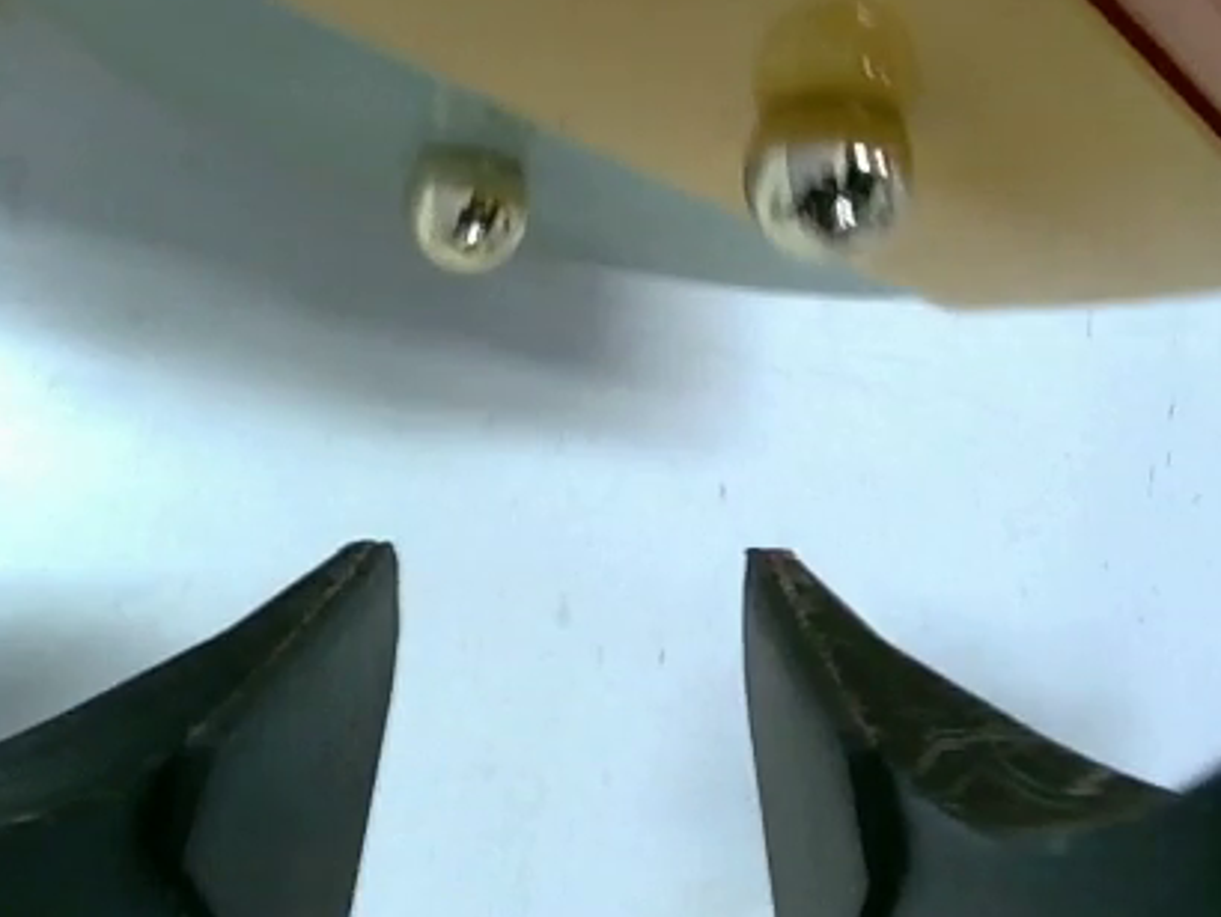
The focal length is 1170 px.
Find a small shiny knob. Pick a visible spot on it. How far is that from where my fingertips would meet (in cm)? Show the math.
Where the fingertips would meet: pixel (566, 571), depth: about 14.9 cm
Small shiny knob: pixel (469, 192), depth: about 21.0 cm
Ahead = object depth - fingertip depth = 21.0 - 14.9 = 6.1 cm
Right of the fingertips: about -2.0 cm
Down from the fingertips: about -6.1 cm
Distance = sqrt(ahead^2 + right^2 + down^2) = sqrt(6.1^2 + (-2.0)^2 + (-6.1)^2) = 8.9 cm
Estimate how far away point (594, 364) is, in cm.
31.8
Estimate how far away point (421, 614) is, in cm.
28.0
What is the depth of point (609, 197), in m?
0.22
